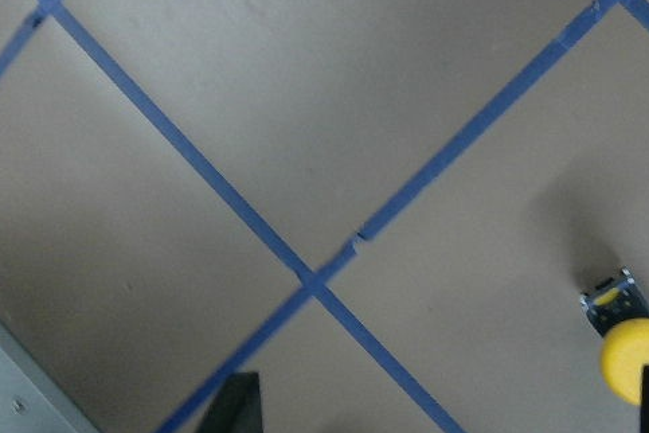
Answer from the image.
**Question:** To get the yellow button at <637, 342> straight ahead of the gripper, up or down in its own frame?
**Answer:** It's down in the gripper's frame.

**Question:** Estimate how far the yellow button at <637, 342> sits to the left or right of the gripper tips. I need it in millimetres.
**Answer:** That's 95 mm right.

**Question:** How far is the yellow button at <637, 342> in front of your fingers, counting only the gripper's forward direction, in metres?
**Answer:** 0.119 m.

